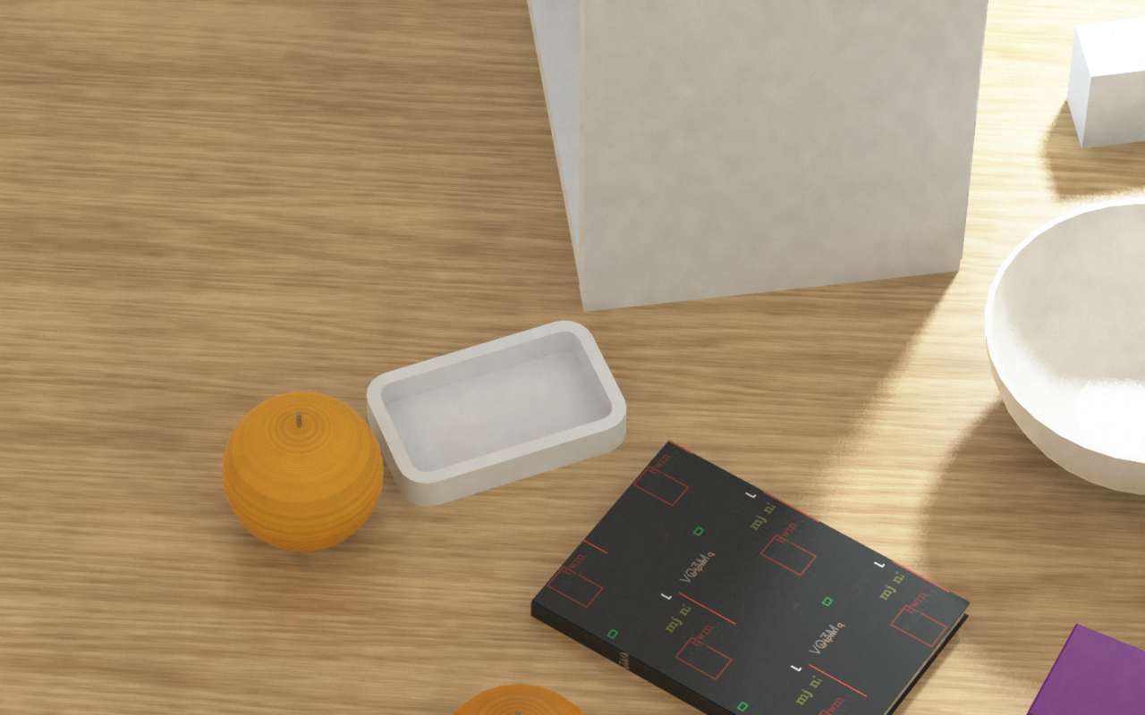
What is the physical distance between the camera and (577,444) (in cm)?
238.3

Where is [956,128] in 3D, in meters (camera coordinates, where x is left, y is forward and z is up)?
(-0.197, 2.384, 0.117)

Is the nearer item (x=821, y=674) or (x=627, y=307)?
(x=821, y=674)

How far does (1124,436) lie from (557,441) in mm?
293

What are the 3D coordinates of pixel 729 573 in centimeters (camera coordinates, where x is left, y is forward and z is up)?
(-7.9, 233.5, -10.8)

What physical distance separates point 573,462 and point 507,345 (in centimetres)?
7.3

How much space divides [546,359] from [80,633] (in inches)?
11.40

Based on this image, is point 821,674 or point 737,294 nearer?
point 821,674

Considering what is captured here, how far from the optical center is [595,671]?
2312 mm

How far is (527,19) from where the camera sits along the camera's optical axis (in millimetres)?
2589

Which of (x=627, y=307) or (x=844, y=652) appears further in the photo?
(x=627, y=307)

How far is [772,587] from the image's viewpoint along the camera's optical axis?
2.33 meters

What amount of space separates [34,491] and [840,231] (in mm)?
439

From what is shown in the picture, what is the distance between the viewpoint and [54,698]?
2302 millimetres

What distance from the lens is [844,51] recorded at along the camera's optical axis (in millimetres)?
2327

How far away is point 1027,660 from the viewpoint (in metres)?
2.32

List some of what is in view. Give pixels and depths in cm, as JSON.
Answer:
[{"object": "tray", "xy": [496, 413], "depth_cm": 241.1}]

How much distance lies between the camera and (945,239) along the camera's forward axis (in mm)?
2453
